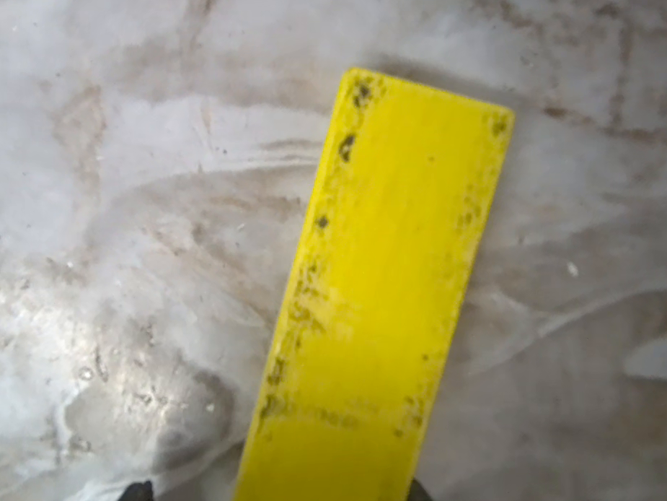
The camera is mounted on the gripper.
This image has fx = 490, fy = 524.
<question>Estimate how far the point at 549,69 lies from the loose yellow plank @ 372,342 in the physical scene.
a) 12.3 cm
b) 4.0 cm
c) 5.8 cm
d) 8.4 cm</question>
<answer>c</answer>
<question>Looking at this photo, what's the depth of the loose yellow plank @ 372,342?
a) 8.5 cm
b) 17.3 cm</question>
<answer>a</answer>
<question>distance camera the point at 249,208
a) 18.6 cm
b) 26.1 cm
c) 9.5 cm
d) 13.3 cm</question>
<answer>c</answer>
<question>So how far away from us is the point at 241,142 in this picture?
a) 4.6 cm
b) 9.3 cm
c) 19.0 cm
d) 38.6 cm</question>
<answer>b</answer>
